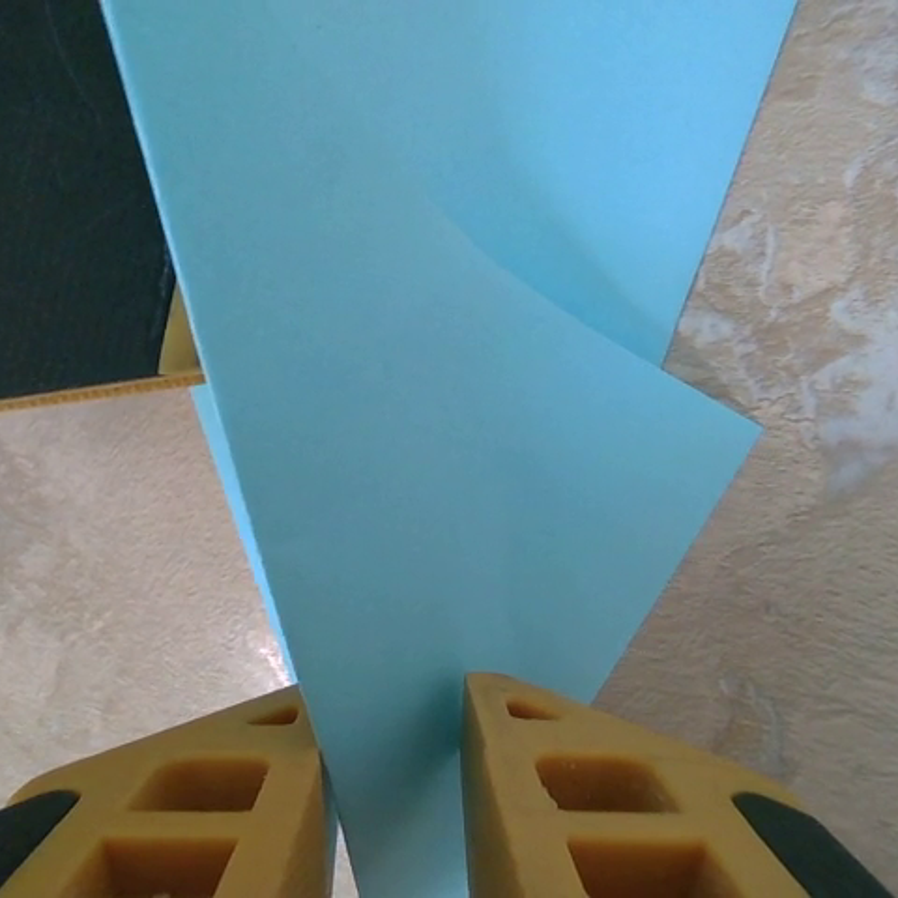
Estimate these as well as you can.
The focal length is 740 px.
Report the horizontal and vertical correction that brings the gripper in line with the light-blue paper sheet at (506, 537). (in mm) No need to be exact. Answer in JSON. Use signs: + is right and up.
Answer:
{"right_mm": 12, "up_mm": 24}
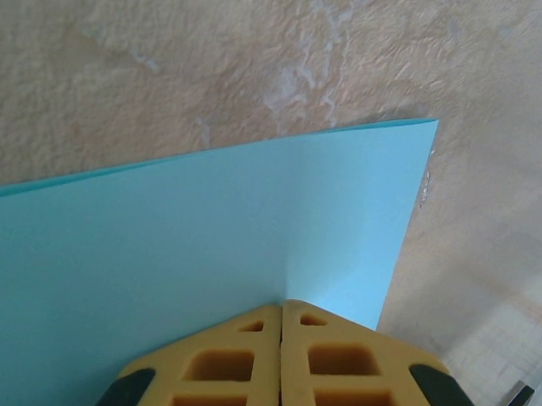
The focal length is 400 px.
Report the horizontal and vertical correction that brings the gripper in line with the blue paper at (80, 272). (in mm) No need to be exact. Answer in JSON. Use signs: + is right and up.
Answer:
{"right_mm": -29, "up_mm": 34}
